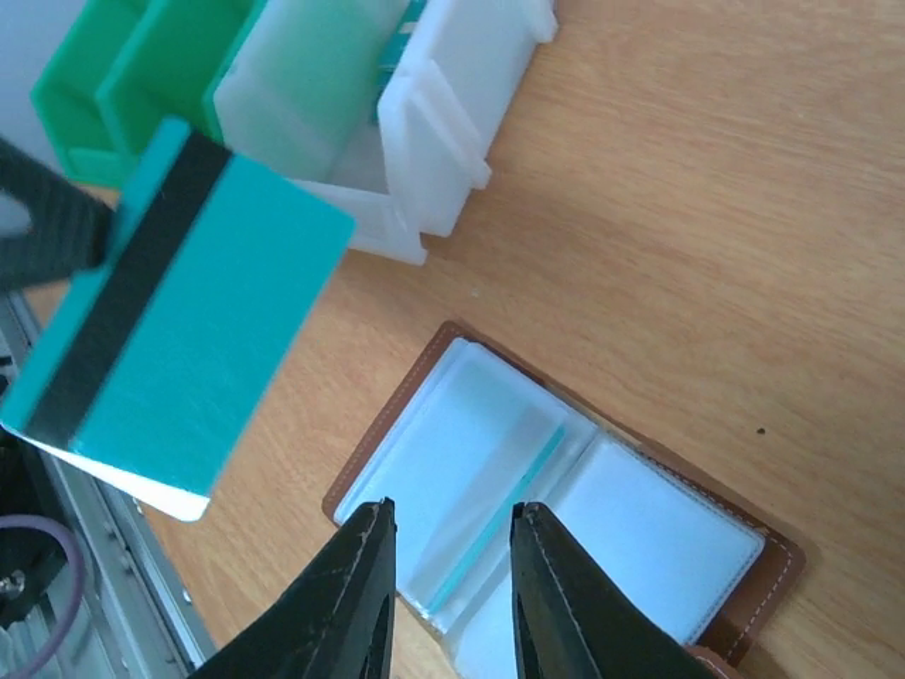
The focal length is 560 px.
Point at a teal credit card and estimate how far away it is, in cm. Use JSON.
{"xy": [143, 382], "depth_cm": 13.1}
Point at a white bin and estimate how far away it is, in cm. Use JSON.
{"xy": [403, 173], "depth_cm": 22.1}
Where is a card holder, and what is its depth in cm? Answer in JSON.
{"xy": [704, 569], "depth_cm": 16.4}
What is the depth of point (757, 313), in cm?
19.6
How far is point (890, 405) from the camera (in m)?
0.17
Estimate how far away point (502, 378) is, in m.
0.22
